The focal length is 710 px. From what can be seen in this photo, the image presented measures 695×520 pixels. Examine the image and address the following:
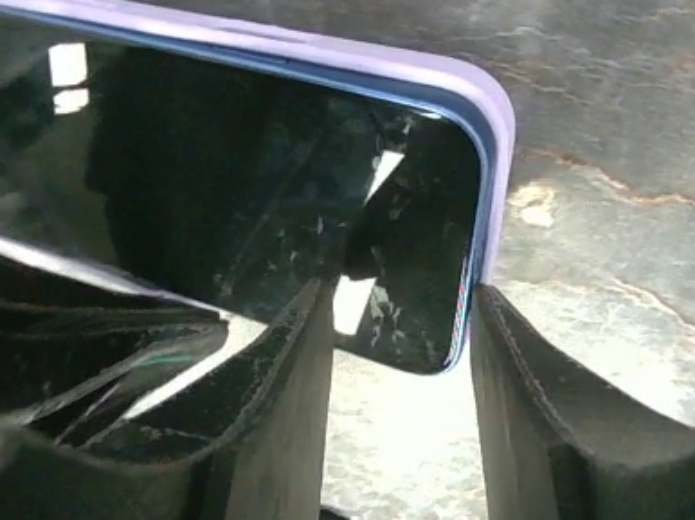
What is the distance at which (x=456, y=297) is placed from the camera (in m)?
0.167

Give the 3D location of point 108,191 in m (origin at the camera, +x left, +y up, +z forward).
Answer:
(0.060, 0.018, 0.183)

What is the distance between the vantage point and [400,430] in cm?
22.6

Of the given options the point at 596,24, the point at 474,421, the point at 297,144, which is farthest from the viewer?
the point at 474,421

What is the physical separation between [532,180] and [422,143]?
0.103 ft

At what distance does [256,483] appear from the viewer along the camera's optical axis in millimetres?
78

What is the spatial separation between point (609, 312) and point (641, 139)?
50 mm

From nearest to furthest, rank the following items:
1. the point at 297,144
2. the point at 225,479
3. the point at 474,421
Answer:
the point at 225,479, the point at 297,144, the point at 474,421

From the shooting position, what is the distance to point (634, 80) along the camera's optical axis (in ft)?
0.452

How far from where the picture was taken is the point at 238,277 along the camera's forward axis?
0.187m

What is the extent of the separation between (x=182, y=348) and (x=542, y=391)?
11.9cm

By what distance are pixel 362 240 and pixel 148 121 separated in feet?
0.186

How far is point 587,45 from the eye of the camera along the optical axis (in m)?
0.137

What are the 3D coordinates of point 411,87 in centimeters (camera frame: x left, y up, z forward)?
(-1.3, 3.5, 14.1)

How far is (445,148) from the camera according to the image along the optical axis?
0.144 metres

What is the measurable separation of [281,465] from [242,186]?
88mm

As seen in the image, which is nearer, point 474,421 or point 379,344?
point 379,344

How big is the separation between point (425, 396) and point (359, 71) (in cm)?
10.8

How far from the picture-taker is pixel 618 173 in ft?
0.497

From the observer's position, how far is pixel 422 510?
249mm

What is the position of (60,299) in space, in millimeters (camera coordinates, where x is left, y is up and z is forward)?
(62, -8, 159)

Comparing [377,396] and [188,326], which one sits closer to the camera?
[188,326]
